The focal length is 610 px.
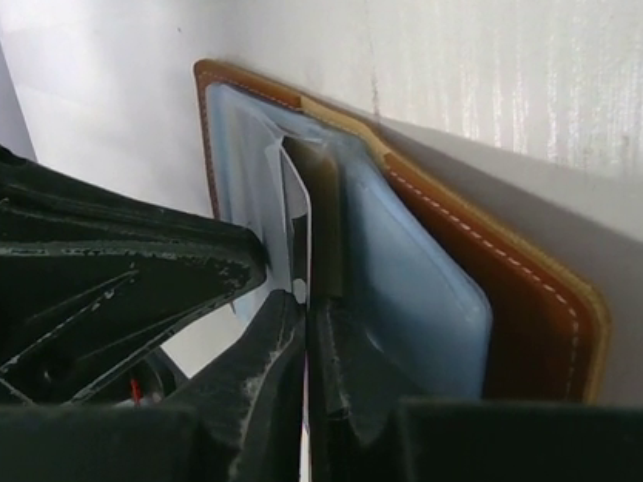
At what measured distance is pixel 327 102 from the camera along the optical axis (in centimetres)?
15.2

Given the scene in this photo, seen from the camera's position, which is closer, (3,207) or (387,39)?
(387,39)

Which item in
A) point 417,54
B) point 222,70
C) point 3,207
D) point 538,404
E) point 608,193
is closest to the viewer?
point 538,404

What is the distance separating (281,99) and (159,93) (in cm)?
10.5

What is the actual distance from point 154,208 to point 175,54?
0.231ft

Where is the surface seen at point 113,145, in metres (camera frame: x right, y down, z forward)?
(-0.119, -0.055, 0.343)

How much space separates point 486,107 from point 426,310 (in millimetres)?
40

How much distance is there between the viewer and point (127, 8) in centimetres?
25.2

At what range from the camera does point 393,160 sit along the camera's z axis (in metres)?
0.128

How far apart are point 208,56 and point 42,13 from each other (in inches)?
9.68

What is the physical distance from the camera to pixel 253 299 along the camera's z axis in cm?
20.7

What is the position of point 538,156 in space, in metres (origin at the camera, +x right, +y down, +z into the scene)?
(0.038, -0.015, 0.105)

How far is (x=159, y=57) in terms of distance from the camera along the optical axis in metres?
0.238

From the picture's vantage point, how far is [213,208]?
0.770 feet

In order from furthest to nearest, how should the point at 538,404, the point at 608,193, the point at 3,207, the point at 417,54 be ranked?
the point at 3,207 > the point at 417,54 > the point at 608,193 > the point at 538,404

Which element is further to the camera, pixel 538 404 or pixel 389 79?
pixel 389 79

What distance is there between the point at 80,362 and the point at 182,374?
0.209 m

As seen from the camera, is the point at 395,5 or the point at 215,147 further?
the point at 215,147

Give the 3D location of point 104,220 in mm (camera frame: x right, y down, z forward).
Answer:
(-63, -6, 175)

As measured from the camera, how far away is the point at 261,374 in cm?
8.9

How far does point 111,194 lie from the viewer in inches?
7.30

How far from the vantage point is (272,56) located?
167 millimetres

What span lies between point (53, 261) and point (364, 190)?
9.7 cm
